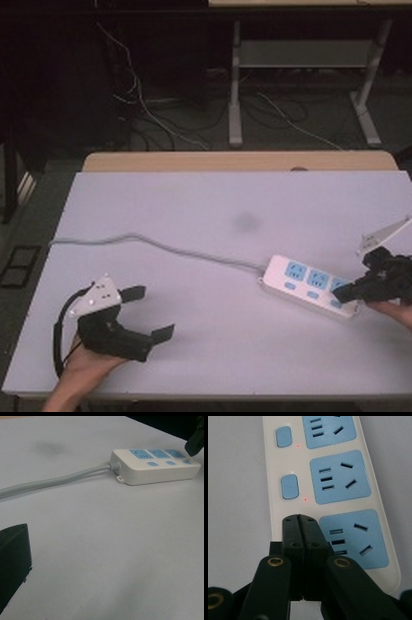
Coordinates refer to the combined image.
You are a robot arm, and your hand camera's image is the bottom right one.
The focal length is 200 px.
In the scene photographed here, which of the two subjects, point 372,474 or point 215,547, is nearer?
point 372,474

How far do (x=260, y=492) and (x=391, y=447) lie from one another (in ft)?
0.36

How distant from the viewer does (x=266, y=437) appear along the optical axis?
5.68 inches

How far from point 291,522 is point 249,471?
100 mm

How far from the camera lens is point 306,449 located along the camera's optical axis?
0.14 m

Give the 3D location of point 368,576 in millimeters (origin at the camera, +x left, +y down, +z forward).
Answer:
(-18, 19, 67)

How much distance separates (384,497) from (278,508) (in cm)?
7.9

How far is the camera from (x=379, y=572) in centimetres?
11.2

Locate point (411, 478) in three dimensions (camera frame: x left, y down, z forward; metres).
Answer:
(-0.072, -0.029, 0.154)

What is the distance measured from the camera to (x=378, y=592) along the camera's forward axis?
0.06 m

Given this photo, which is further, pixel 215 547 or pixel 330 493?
pixel 215 547

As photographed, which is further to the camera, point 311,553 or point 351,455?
point 351,455

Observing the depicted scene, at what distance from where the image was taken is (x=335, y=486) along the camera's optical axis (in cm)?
12.7

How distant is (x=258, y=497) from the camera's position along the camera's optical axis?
0.538 ft

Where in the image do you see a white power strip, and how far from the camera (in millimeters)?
(330, 475), 130 millimeters

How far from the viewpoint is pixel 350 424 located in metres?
0.14

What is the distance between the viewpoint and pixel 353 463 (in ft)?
0.43

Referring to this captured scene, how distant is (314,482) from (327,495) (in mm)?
12
